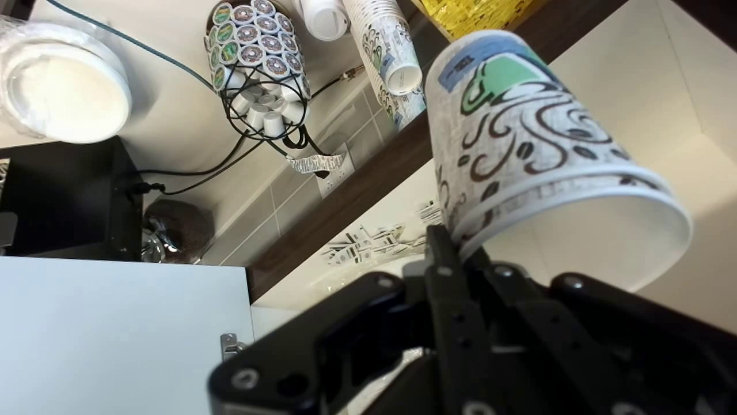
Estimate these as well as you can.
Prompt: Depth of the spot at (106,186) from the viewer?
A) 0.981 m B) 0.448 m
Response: A

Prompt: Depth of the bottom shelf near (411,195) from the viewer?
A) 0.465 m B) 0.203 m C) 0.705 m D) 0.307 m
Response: A

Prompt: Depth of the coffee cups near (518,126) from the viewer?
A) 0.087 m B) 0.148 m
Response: B

